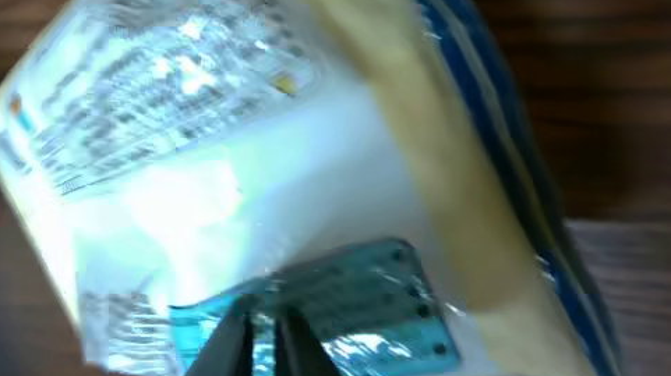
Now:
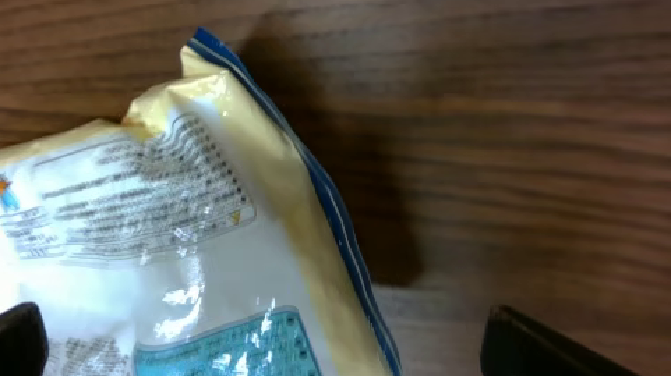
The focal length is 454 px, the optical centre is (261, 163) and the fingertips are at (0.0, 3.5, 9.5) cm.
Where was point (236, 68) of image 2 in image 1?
out of view
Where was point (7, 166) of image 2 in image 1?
[16, 78]
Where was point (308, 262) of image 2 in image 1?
[426, 161]
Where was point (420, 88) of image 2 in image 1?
out of view
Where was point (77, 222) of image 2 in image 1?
[78, 131]
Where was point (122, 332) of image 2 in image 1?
[154, 282]
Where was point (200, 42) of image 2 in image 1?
out of view
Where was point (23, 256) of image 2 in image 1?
[59, 193]
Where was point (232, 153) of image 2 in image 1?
out of view
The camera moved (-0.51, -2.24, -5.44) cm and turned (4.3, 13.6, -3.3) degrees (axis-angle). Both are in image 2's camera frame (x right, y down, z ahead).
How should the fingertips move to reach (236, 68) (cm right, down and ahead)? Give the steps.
Same point in image 1: out of view, so can't triangulate
Estimated depth ≈ 13.6 cm
Right of the camera = (x − centre x) × depth / focal length = (236 − 261) × 13.6 / 454 = -0.7 cm
Down from the camera = (y − centre y) × depth / focal length = (68 − 163) × 13.6 / 454 = -2.8 cm
Offset = (right, down, depth) − fingertips = (-0.7, -2.8, 13.6) − (0.0, 3.5, 9.5) = (-0.7, -6.3, 4.1) cm
Between the fingers? no
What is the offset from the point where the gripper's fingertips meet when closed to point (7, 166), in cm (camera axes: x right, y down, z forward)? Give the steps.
Same point in image 1: (16, 78)
Lens distortion: small
Corrected for the turn = (16, 78) rotated by (-4.3, -13.6, 3.3) degrees = (-136, 81)
Shift in x = -136 − 7 = -143 px
Pixels from centre = -136 − 261 = -397 px
Depth = (focal length × move right − pixels from centre × move ahead) / shift = (454 × (-0.51) − (-397) × (-5.44)) / (-143) = (-231.54 − 2159.68) / (-143) = -2391.22 / (-143) = 16.7 cm
Right of the camera = (x − centre x) × depth / focal length = (7 − 261) × 16.7 / 454 = -9.3 cm
Down from the camera = (y − centre y) × depth / focal length = (166 − 163) × 16.7 / 454 = 0.1 cm
Offset = (right, down, depth) − fingertips = (-9.3, 0.1, 16.7) − (0.0, 3.5, 9.5) = (-9.3, -3.4, 7.2) cm
Between the fingers? no
